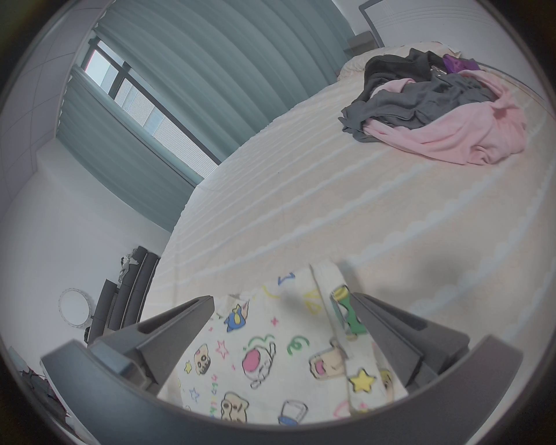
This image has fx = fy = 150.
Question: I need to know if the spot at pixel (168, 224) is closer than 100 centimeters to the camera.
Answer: no

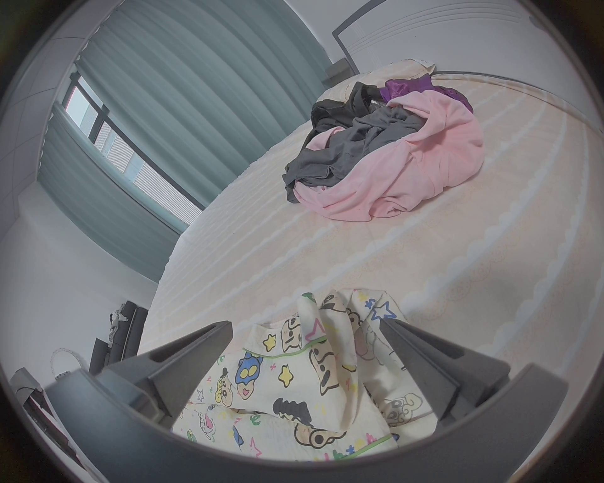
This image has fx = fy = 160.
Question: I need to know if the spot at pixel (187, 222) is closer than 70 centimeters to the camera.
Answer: no

